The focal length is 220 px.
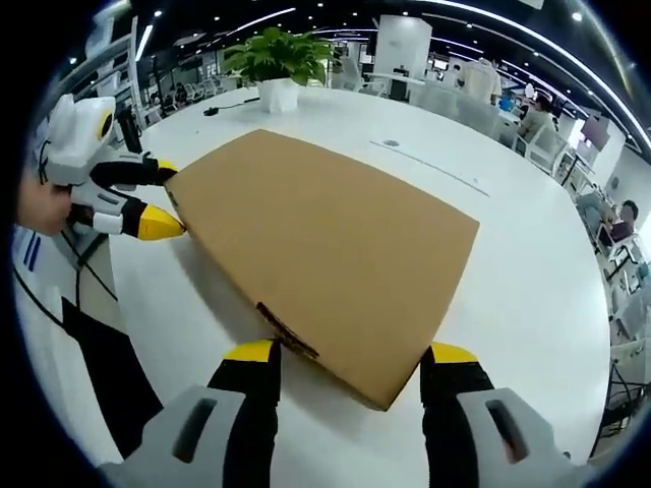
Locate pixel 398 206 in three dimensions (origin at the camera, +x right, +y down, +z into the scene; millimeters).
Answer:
(42, -31, 154)

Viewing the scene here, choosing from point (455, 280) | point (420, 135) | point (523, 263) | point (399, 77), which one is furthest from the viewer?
point (399, 77)

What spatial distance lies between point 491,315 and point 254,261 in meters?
0.25

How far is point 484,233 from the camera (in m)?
0.29

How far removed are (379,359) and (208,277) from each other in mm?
214

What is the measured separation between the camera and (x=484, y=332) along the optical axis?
7.34 inches

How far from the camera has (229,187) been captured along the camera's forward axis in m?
0.17

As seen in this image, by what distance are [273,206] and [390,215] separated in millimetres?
85

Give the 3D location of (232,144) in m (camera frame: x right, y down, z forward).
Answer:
(-0.136, -0.130, 0.221)

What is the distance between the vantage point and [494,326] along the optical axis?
0.624 ft

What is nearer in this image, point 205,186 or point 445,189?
point 205,186

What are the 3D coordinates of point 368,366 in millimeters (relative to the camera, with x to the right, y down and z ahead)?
(13, 55, 89)

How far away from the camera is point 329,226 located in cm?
14.0

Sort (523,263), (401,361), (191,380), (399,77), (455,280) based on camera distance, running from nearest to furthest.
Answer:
(401,361), (455,280), (191,380), (523,263), (399,77)

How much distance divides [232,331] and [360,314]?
0.480ft

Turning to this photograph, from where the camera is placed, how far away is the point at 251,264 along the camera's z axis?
0.12 metres

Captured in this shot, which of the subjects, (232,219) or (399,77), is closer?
(232,219)

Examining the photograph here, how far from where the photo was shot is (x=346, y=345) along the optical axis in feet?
0.31

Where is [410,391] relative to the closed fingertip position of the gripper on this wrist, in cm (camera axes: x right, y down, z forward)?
(5.0, 7.2, 2.5)

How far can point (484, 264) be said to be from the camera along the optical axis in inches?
9.70

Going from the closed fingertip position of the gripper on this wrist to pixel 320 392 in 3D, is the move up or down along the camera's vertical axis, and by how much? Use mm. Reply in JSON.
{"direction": "down", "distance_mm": 67}

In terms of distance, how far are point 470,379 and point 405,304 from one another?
0.05 metres

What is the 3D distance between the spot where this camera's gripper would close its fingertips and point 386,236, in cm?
6.6

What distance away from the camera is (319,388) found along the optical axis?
0.505 feet

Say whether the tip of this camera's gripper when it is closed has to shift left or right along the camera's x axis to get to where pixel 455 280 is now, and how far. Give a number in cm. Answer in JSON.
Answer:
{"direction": "right", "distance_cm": 5.8}

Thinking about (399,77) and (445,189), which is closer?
(445,189)

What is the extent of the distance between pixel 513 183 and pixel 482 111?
27.69 inches
